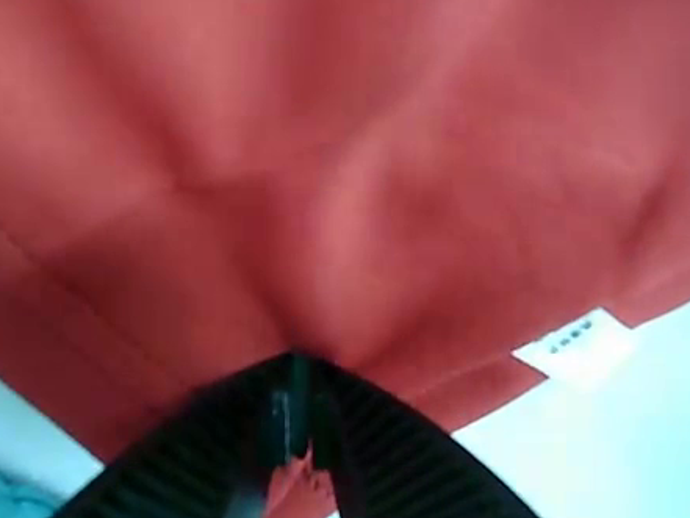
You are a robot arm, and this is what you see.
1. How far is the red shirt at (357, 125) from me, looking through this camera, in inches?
Its depth is about 4.3 inches.
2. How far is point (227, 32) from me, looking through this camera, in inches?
Its depth is about 4.0 inches.
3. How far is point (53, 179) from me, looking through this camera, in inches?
Its depth is about 4.3 inches.
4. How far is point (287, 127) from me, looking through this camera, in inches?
Its depth is about 4.3 inches.
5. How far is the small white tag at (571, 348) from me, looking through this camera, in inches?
Its depth is about 4.6 inches.
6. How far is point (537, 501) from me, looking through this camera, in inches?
Its depth is about 5.3 inches.
